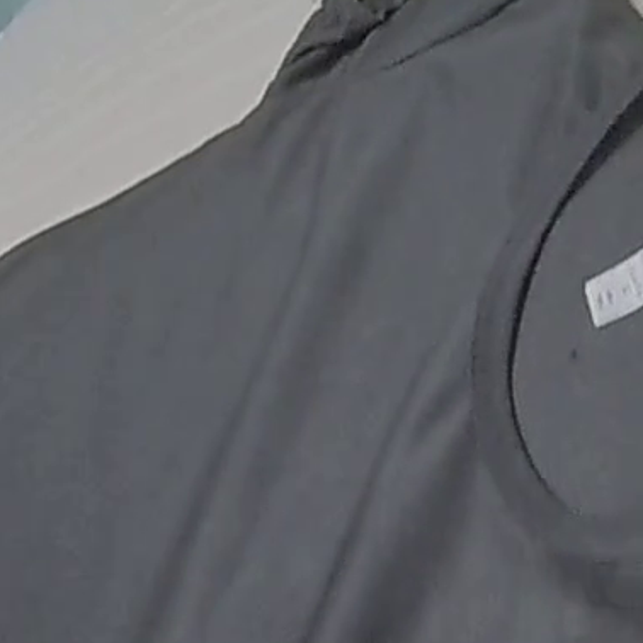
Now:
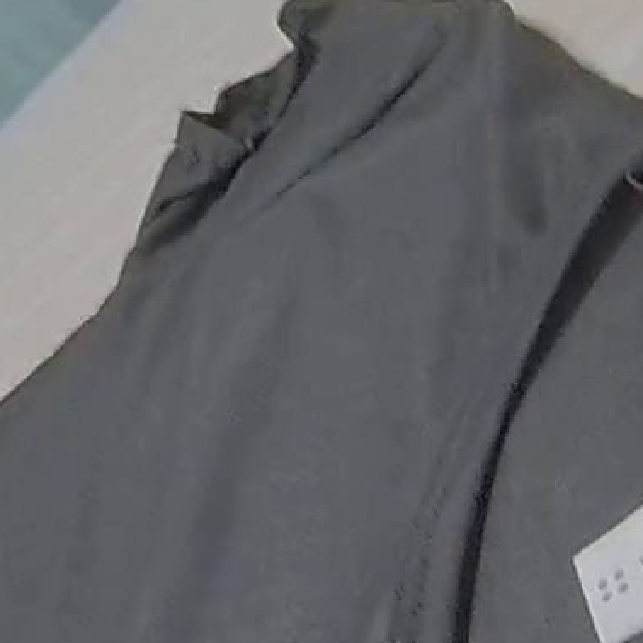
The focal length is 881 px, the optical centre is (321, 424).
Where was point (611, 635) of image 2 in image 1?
[602, 321]
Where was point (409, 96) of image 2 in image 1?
[515, 5]
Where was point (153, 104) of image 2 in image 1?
out of view
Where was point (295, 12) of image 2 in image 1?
out of view
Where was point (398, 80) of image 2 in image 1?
out of view
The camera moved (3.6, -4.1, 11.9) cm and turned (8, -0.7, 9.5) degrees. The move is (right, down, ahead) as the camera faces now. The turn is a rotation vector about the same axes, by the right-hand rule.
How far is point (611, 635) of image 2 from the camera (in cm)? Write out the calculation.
In image 1: (602, 321)
Lens distortion: too large to triangulate
Depth ≈ 13.1 cm
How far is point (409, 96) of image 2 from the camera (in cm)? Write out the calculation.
In image 1: (515, 5)
Lens distortion: too large to triangulate
Depth ≈ 27.8 cm
